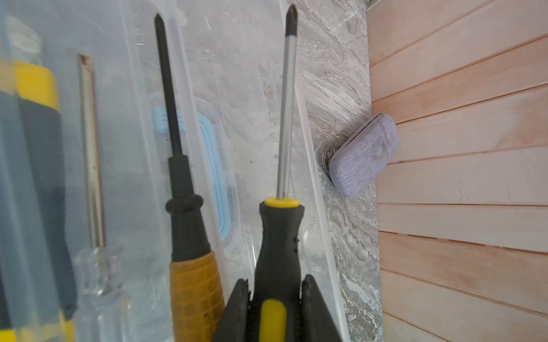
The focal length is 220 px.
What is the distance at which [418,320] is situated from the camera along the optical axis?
0.37 m

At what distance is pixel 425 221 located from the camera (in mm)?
370

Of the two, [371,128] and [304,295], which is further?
[371,128]

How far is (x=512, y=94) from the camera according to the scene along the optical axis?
0.29m

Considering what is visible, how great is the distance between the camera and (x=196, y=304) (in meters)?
0.09

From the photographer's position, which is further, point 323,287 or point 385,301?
point 385,301

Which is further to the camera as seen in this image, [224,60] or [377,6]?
[377,6]

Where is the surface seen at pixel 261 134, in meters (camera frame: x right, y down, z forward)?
(-0.015, -0.041, 0.258)

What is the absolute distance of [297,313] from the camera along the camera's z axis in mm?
82

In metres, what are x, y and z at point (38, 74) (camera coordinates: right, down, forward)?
(-0.110, -0.042, 0.098)

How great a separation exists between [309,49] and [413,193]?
0.28m

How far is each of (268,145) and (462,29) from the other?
1.137ft

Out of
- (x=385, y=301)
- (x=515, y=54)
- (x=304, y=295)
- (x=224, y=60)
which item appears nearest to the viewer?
(x=304, y=295)

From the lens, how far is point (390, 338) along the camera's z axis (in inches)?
16.07

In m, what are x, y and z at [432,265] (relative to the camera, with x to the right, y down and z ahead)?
(0.252, 0.140, 0.361)

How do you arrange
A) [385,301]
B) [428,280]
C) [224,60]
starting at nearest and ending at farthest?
1. [224,60]
2. [428,280]
3. [385,301]

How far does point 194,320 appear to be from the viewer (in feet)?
0.28

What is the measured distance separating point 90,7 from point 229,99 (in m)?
0.13

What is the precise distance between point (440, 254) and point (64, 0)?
1.736 ft

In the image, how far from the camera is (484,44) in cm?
31.2

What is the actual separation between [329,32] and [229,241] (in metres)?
0.32

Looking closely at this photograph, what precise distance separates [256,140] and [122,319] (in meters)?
0.20

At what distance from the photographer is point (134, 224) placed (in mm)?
184
